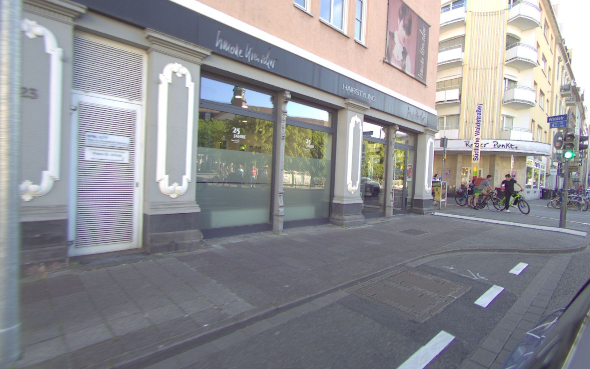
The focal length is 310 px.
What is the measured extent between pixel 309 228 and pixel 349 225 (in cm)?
130

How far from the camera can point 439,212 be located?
39.3 ft

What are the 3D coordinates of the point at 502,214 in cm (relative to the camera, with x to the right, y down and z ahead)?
(861, 132, 1245)

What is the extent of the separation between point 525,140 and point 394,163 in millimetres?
18077

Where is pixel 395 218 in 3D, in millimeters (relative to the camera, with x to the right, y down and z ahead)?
(3295, 1126, 9607)

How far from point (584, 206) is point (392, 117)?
16.5 meters

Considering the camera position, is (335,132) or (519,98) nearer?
(335,132)

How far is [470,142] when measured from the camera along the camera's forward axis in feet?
74.7

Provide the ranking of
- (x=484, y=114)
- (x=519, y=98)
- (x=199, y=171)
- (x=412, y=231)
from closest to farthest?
(x=199, y=171)
(x=412, y=231)
(x=484, y=114)
(x=519, y=98)

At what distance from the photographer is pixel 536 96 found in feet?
78.5

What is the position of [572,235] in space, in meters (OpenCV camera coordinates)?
(7.91, 1.48, 8.57)

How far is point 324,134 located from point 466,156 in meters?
22.7

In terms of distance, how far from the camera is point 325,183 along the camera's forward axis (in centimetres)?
847

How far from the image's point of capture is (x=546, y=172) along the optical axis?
32510 mm

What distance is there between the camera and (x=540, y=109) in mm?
26879

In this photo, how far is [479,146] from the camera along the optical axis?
1988 centimetres

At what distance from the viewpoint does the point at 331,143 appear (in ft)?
27.6

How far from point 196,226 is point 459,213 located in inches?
421

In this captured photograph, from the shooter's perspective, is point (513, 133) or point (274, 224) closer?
point (274, 224)

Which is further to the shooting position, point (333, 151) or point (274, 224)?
point (333, 151)

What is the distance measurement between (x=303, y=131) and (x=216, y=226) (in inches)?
183

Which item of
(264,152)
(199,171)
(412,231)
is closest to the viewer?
(199,171)

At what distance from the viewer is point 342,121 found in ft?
26.7
